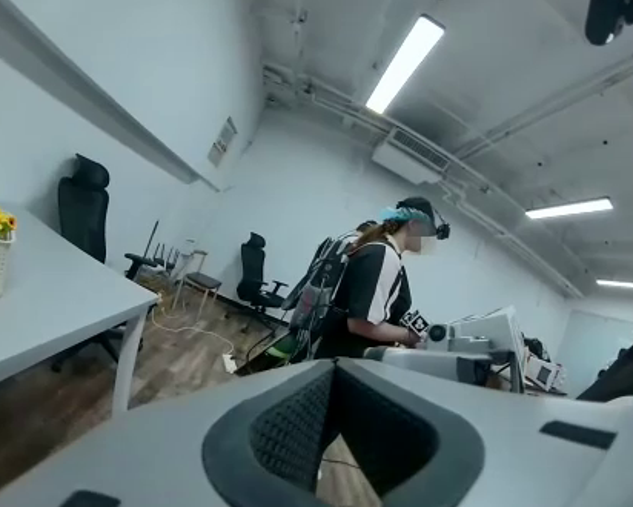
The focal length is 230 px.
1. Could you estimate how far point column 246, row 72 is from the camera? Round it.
Roughly 206 cm.
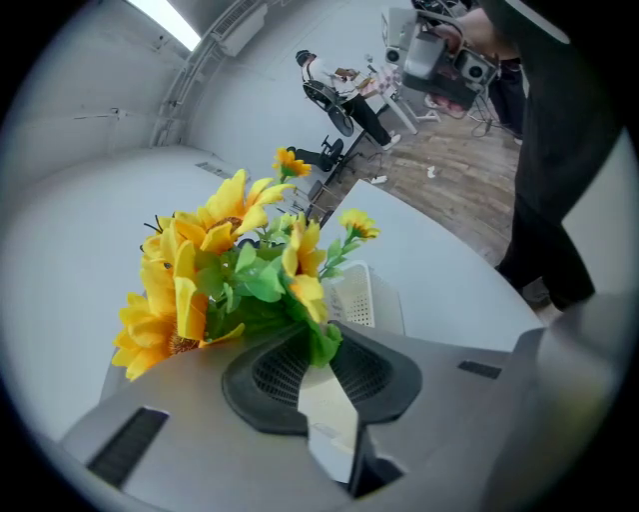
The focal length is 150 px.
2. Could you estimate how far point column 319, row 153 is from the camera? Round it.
Roughly 244 cm.
